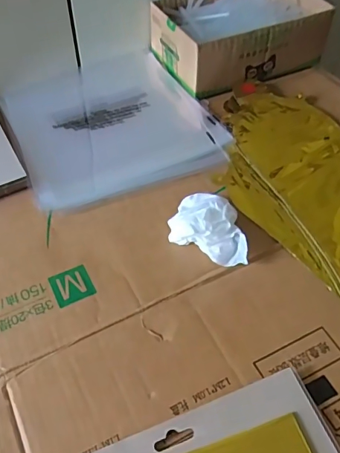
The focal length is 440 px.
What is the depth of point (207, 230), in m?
0.374
